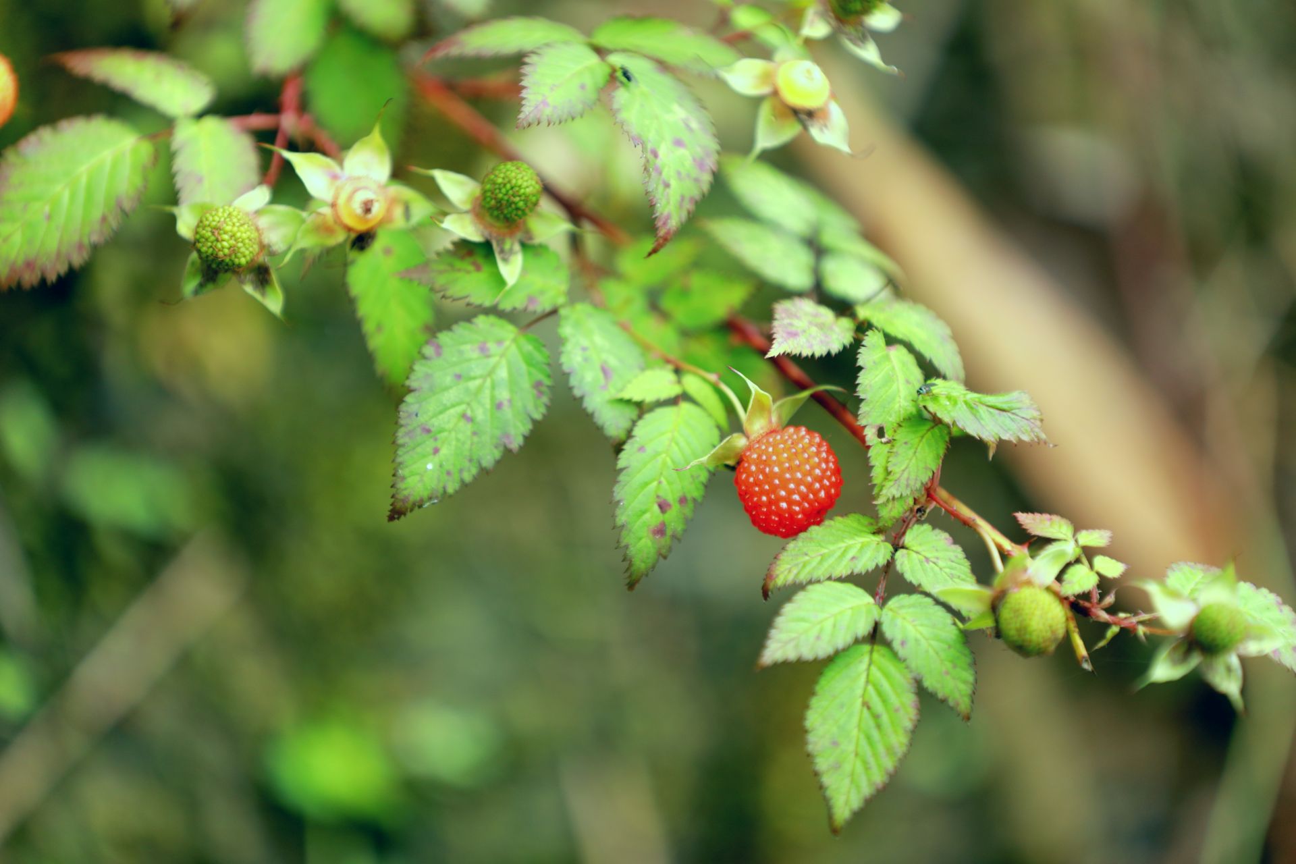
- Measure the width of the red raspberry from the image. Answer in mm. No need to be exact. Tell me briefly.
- Something like 17 millimetres.
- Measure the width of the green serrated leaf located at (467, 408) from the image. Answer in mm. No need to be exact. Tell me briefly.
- Something like 20 millimetres.
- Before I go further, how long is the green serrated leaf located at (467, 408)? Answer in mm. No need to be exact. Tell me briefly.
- Looks like 34 millimetres.
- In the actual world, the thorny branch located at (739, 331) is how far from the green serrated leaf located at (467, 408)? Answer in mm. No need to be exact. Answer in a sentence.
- That's roughly 58 millimetres.
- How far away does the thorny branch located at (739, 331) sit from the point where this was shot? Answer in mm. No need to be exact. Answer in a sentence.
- I'd estimate 182 millimetres.
